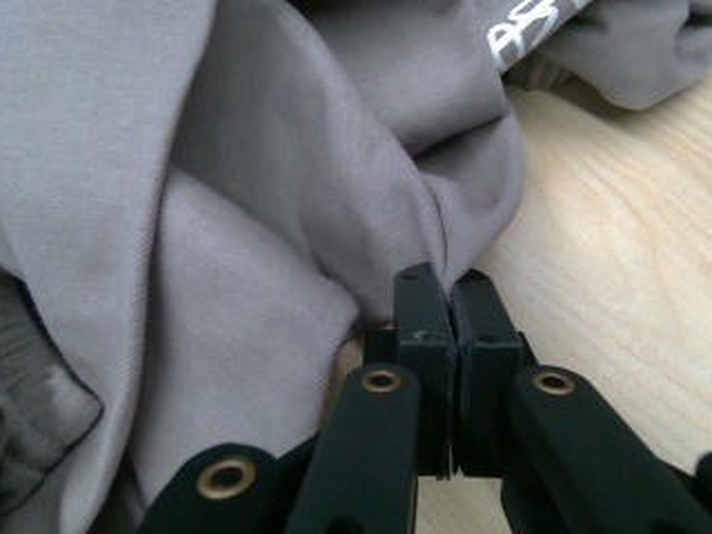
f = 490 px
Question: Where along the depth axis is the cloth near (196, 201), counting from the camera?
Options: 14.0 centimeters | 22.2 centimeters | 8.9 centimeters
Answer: 8.9 centimeters

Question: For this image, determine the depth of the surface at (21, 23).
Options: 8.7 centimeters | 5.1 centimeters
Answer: 8.7 centimeters

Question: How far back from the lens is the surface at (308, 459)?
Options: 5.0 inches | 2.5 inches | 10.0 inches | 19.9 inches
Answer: 2.5 inches

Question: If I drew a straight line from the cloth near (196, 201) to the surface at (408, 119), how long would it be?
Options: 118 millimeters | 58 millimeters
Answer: 58 millimeters

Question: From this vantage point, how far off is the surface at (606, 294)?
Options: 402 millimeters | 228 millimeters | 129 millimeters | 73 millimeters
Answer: 129 millimeters

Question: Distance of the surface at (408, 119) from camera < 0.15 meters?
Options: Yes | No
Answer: Yes

